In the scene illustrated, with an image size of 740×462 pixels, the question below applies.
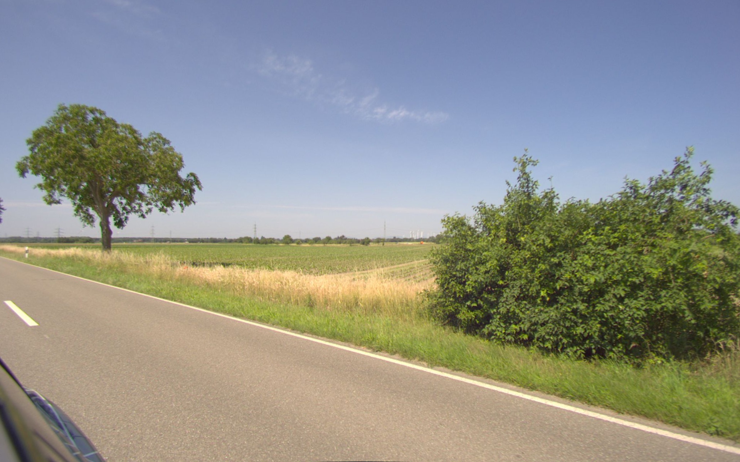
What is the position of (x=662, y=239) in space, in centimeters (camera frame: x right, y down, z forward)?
(408, 13, 526)

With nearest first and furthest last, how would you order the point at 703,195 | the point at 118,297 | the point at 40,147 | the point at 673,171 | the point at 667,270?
the point at 667,270
the point at 703,195
the point at 673,171
the point at 118,297
the point at 40,147

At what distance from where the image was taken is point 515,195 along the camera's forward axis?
6.27 metres

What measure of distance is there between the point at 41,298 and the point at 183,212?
17.6 metres

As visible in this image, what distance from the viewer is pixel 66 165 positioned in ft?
82.1

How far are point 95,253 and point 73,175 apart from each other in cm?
530

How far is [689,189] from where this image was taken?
17.5 ft

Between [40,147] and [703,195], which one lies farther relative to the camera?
[40,147]

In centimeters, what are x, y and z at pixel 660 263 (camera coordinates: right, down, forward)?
(354, 39, 459)

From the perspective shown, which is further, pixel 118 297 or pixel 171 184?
pixel 171 184

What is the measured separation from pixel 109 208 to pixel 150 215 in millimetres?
3502

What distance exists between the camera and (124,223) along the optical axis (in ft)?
98.9

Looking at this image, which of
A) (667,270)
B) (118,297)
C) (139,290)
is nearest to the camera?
(667,270)

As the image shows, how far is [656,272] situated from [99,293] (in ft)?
43.2

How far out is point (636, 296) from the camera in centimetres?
474

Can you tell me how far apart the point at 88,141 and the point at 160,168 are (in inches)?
166

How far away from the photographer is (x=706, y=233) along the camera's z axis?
479 centimetres

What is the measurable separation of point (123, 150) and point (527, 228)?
2401 centimetres

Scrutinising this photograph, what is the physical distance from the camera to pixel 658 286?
4727 millimetres

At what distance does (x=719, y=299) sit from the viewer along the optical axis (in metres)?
4.15

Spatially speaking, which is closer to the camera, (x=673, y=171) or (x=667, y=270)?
(x=667, y=270)

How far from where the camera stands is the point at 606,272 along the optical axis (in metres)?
4.72

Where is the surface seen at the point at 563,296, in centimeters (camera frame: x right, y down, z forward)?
(278, 90, 535)
